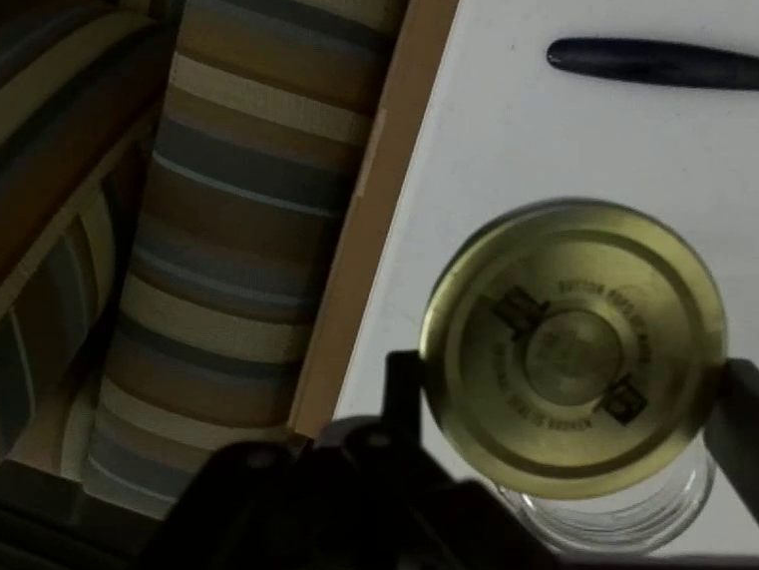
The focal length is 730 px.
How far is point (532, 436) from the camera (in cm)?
16.2
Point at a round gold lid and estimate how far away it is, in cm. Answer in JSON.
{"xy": [571, 349], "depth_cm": 15.8}
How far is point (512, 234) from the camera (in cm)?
15.5
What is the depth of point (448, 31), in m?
0.350
